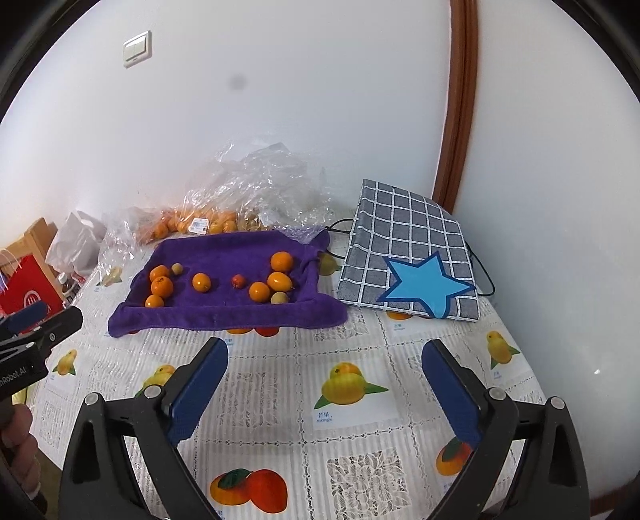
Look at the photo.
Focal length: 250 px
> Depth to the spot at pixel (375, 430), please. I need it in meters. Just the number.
0.228
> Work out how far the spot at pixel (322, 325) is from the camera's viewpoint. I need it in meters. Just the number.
0.341
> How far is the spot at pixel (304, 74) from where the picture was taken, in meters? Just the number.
0.429
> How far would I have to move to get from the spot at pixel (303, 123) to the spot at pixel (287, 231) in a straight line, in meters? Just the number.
0.279
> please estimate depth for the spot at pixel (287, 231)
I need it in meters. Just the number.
0.472
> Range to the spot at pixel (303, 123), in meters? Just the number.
0.508
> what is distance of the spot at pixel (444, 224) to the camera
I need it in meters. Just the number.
0.485
